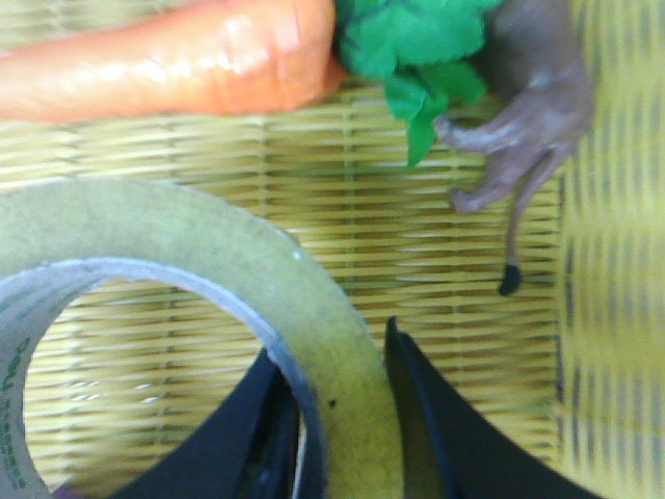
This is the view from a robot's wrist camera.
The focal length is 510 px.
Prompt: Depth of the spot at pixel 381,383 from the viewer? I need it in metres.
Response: 0.092 metres

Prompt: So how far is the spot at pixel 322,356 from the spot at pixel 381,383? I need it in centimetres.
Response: 1.2 centimetres

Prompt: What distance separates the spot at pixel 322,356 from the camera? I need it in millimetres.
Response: 94 millimetres

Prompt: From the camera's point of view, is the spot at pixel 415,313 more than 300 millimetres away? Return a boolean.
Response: false

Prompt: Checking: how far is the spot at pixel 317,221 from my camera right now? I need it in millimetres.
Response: 194 millimetres

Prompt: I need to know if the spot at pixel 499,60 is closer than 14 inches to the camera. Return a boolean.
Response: true

